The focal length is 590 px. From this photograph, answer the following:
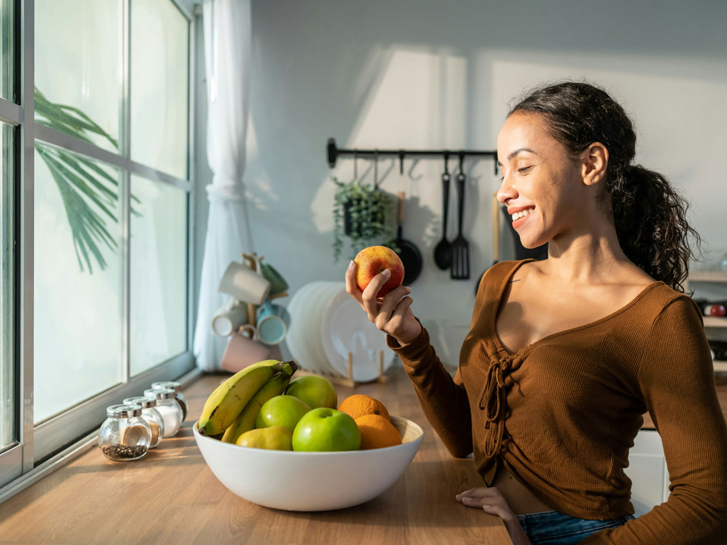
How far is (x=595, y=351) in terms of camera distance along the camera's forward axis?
2.86 feet

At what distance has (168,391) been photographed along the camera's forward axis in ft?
3.95

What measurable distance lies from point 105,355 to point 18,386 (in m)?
0.47

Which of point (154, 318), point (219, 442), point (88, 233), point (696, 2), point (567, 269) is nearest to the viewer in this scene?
point (219, 442)

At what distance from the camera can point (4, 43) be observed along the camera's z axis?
3.28ft

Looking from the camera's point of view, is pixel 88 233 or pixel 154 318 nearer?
pixel 88 233

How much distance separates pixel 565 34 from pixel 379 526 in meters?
2.07

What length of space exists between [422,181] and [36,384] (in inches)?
60.6

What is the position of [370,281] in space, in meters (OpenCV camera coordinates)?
(0.01, 0.01, 0.88)

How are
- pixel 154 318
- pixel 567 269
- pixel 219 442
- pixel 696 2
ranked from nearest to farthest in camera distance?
1. pixel 219 442
2. pixel 567 269
3. pixel 154 318
4. pixel 696 2

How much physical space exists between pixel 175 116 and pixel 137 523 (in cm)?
159

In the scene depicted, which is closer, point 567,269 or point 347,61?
point 567,269

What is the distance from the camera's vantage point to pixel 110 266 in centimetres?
150

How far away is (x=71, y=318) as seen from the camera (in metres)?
1.30

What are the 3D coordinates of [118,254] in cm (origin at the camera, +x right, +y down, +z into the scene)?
(-65, -5, 155)

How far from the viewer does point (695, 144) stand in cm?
222

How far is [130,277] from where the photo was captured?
5.33 ft

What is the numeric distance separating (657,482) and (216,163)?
5.67 ft

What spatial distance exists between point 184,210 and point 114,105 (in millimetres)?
676

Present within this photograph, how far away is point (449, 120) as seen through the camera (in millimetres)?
2266

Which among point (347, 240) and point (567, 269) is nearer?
point (567, 269)

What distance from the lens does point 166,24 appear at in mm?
1978

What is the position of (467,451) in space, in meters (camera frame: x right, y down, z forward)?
(0.19, 0.33, 1.09)
